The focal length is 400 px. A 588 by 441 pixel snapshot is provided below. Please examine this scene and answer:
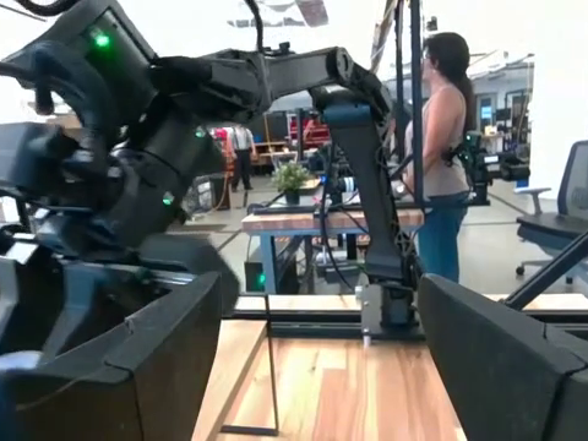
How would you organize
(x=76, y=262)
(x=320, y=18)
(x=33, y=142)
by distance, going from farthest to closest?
(x=320, y=18) > (x=76, y=262) > (x=33, y=142)

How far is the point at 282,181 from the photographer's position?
2.058 metres

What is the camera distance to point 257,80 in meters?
0.288

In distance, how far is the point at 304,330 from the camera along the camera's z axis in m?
0.693

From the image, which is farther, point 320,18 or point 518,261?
point 320,18

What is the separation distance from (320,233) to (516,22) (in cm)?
368.5

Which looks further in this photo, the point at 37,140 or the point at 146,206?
the point at 146,206

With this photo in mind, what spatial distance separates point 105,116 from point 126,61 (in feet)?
0.133

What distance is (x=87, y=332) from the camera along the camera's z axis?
227 millimetres

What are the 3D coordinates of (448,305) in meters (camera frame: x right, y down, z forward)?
(0.036, 0.020, 0.091)

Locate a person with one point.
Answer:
[445, 146]

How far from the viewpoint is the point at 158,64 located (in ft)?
0.817

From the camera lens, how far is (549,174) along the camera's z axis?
3.799 meters

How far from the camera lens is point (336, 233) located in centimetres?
173.0

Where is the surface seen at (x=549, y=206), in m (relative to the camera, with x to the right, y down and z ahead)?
(2.116, -0.116, 3.265)

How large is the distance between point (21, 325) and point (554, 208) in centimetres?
373.0

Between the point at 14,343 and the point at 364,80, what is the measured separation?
15.42 inches

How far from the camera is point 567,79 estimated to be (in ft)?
12.272
